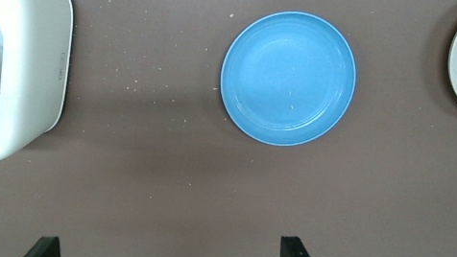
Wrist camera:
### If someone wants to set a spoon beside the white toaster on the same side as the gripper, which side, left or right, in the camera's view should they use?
right

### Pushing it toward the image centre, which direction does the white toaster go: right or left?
right

